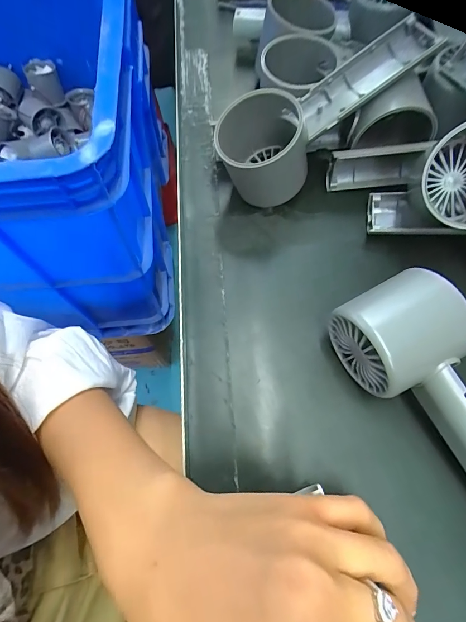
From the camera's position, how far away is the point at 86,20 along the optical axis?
465 millimetres

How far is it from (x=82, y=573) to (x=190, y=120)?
0.41m

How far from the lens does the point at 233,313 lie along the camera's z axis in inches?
8.96

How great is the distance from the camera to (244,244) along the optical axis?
0.827 ft

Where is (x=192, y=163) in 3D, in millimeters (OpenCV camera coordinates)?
(-33, -122, 280)

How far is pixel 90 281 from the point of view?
0.38 metres

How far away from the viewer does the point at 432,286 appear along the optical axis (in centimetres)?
17.7

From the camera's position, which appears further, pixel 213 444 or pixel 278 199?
pixel 278 199

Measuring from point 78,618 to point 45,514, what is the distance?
146 millimetres

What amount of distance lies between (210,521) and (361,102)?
0.844 feet

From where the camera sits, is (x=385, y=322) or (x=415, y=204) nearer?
(x=385, y=322)

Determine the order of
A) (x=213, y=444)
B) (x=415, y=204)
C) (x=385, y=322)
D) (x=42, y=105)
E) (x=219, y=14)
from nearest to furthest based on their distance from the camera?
(x=385, y=322), (x=213, y=444), (x=415, y=204), (x=219, y=14), (x=42, y=105)

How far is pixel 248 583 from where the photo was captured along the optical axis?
11.6cm

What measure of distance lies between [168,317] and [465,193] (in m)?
0.41

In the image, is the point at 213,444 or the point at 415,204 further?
the point at 415,204

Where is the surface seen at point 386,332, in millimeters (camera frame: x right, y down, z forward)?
(80, 11, 175)

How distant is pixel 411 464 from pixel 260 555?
0.379ft

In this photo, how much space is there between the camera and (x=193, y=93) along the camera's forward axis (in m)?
0.31

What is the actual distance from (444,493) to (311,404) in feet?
0.27

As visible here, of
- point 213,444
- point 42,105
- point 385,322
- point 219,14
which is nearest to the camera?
point 385,322

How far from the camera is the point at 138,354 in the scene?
2.714ft

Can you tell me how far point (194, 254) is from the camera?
9.59 inches

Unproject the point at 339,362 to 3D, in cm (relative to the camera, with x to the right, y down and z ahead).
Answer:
(6.6, 3.2, 20.9)
